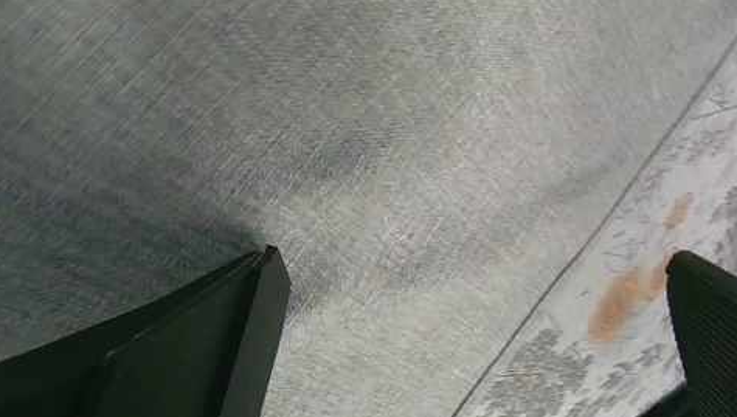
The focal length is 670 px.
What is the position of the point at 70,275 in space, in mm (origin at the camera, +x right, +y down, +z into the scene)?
(-53, 12, 132)

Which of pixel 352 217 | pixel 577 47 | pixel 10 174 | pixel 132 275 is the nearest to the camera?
pixel 10 174

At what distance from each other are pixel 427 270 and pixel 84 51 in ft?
0.371

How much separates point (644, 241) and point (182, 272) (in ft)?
0.706

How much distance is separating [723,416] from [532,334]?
15.3cm

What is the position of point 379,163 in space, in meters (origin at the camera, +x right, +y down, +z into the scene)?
(0.003, -0.011, 0.167)

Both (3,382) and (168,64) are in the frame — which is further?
(168,64)

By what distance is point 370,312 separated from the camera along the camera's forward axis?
0.190 m

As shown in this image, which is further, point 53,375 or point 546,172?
point 546,172

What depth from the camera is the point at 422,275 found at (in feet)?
0.649

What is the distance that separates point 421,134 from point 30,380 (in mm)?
109

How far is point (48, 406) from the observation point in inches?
3.03

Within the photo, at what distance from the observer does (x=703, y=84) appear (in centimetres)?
25.8

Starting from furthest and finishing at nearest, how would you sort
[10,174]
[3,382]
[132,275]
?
[132,275], [10,174], [3,382]

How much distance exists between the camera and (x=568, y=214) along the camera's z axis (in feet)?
0.770

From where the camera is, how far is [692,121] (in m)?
0.266

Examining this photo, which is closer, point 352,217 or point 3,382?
point 3,382

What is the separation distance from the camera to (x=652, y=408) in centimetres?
43.4

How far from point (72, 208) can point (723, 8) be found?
0.770 ft

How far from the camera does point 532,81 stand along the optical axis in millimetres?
188

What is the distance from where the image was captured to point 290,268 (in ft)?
0.540

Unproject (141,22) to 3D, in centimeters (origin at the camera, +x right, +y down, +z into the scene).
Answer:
(-3.8, -3.2, 11.8)
